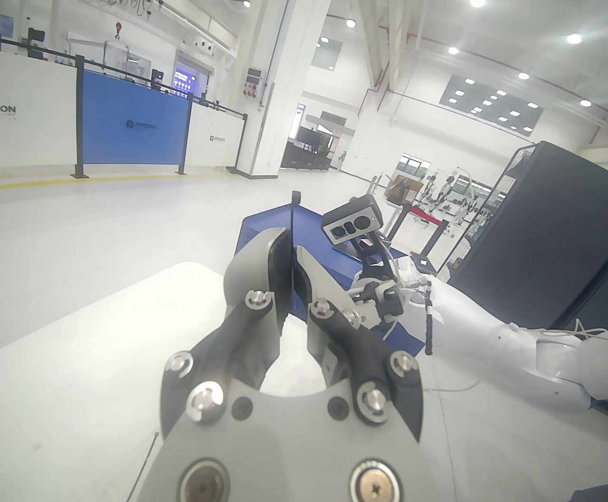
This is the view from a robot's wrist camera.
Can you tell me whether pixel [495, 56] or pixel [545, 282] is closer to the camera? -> Pixel [545, 282]
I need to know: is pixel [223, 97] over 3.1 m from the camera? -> Yes
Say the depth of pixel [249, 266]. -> 0.11 m
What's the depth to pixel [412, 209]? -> 2.28 m
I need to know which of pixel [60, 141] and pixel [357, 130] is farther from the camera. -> Pixel [357, 130]
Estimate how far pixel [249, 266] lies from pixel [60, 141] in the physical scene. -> 3.27 m
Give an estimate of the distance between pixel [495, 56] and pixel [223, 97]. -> 5.53 m
